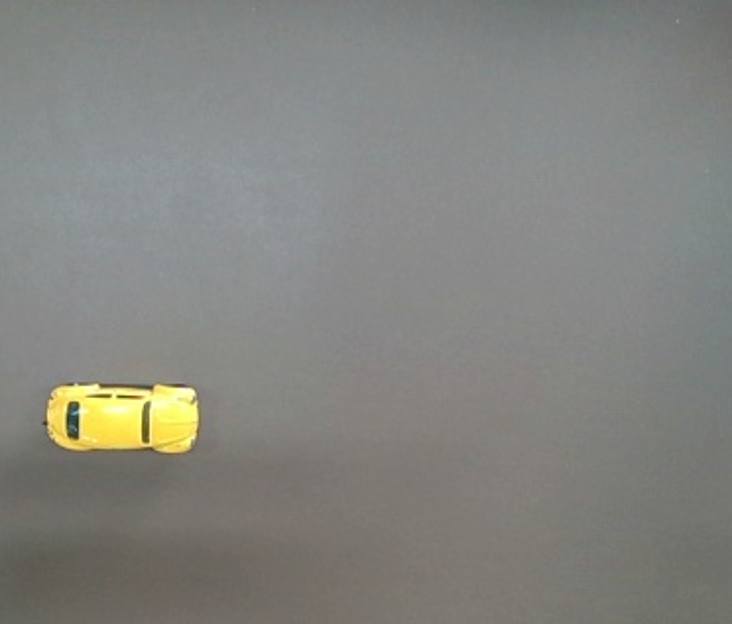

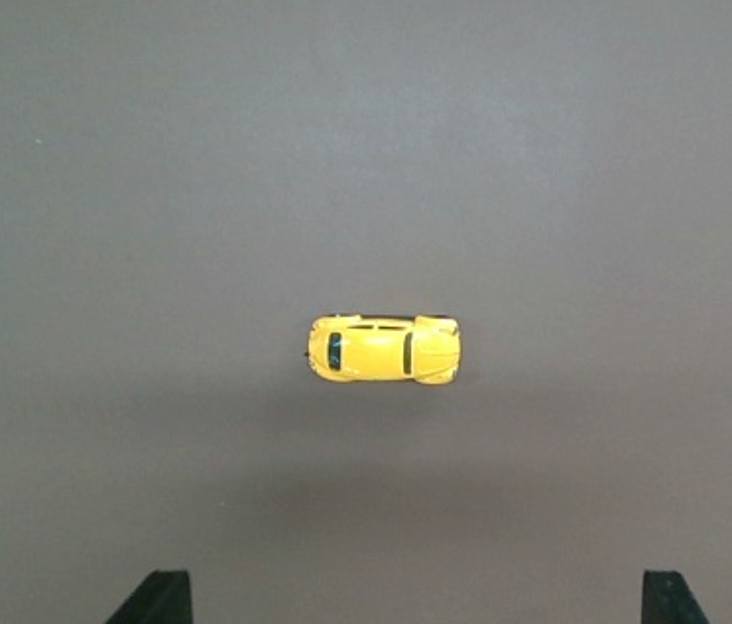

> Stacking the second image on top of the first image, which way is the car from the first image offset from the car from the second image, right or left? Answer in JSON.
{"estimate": "left"}
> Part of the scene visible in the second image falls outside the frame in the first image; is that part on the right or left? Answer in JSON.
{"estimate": "left"}
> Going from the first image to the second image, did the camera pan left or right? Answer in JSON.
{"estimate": "left"}
